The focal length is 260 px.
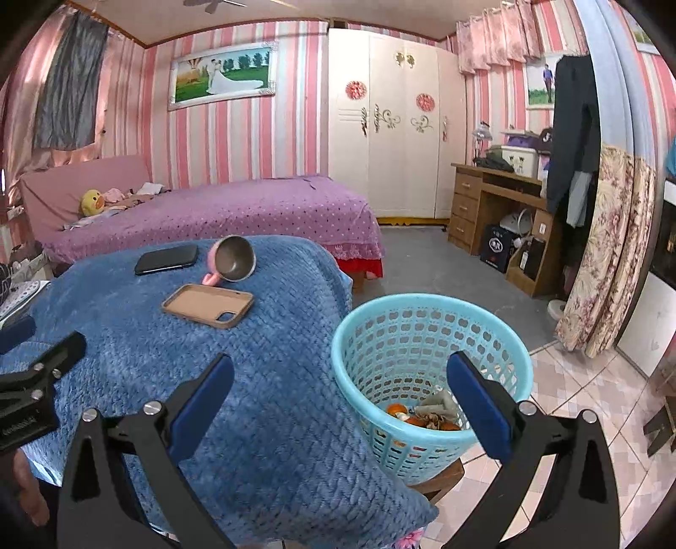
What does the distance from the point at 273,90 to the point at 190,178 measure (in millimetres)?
1432

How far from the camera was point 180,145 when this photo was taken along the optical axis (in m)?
2.38

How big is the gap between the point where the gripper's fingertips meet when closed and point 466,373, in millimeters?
64

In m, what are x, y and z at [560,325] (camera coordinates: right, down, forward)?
(1.018, 0.222, 0.855)

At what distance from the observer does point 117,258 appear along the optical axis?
1.612ft

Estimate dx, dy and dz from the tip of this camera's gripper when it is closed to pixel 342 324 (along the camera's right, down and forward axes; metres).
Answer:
(0.004, 0.022, 0.186)

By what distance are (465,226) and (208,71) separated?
327.2 centimetres

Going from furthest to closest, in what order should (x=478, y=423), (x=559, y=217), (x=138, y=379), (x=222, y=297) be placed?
(x=559, y=217) → (x=222, y=297) → (x=138, y=379) → (x=478, y=423)

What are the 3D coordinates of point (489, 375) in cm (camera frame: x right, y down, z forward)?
(21.9, 14.3, 31.5)

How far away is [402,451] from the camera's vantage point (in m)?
0.22

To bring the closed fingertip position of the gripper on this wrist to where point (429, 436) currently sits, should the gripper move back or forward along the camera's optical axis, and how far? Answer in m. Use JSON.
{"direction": "forward", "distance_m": 0.043}

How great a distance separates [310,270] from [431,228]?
245.7 centimetres

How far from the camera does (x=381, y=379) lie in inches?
16.66

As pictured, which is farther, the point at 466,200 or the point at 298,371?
the point at 466,200

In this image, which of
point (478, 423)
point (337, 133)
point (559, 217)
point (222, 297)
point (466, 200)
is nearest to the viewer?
point (478, 423)

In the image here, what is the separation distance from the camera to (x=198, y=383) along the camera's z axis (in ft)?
0.26

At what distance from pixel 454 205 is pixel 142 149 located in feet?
11.84

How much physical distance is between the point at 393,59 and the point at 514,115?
132.1 cm

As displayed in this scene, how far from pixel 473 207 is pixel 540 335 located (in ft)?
3.95

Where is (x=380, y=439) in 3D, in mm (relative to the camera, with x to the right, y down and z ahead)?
(44, 171, 234)

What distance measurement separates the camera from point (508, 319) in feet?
3.76

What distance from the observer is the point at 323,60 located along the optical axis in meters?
2.17

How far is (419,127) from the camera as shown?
2.28 metres

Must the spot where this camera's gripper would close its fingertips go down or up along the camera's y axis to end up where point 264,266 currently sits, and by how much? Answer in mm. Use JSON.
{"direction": "up", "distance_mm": 57}

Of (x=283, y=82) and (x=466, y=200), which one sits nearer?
(x=466, y=200)

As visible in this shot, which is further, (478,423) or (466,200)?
(466,200)

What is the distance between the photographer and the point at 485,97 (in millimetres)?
1937
